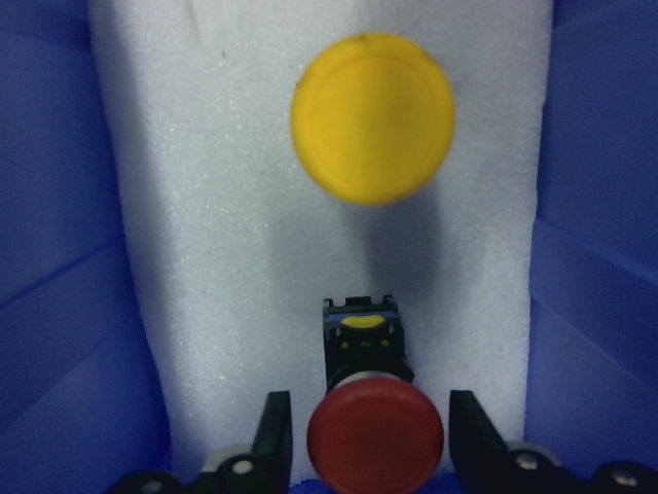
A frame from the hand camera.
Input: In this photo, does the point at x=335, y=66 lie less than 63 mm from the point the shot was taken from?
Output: No.
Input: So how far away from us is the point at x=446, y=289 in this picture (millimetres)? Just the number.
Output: 205
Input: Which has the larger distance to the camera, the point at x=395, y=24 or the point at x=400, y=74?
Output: point at x=395, y=24
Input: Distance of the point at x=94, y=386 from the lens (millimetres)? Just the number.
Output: 174
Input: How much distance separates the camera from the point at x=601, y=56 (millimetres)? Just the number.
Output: 152
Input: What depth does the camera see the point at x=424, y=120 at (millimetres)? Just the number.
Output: 113
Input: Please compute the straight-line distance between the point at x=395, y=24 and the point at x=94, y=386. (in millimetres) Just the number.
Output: 176
